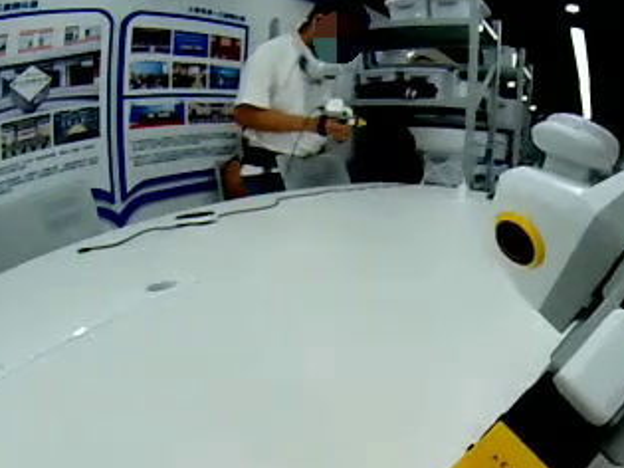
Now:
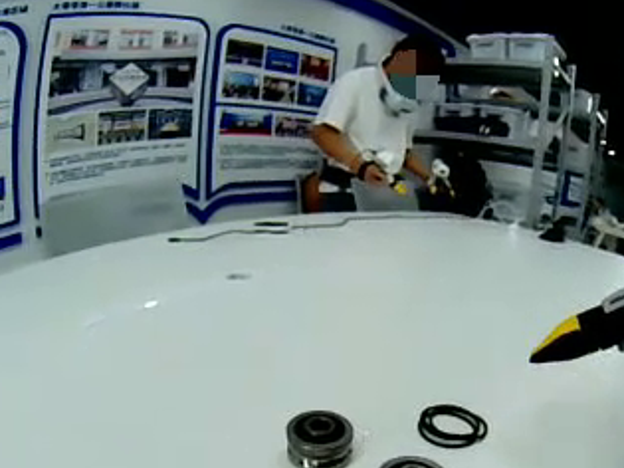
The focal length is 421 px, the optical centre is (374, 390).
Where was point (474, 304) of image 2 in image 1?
[472, 285]
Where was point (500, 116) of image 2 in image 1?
[425, 77]
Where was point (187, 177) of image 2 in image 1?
[99, 180]
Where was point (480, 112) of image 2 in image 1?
[404, 75]
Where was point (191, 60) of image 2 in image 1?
[94, 54]
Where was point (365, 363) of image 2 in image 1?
[379, 406]
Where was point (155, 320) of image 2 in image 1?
[57, 371]
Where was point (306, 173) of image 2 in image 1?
[225, 159]
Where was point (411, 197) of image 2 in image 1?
[341, 169]
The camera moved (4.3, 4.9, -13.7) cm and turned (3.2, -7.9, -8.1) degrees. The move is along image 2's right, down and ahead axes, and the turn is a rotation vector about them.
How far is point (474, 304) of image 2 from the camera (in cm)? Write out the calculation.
In image 1: (472, 285)
Lens distortion: small
With the camera's turn undone = (472, 285) rotated by (-3.2, 7.9, 8.1) degrees = (547, 325)
Parallax in x = 547 - 474 = 73 px
Pixels from centre = 547 - 374 = 173 px
Depth = (focal length * move right - pixels from centre * move ahead) / parallax = (421 * 4.3 - 173 * (-13.7)) / 73 = (1810.3 - (-2370.1)) / 73 = 4180.4 / 73 = 57.3 cm
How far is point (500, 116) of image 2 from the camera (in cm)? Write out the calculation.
In image 1: (425, 77)
Lens distortion: too large to triangulate
Estimated depth ≈ 217.6 cm
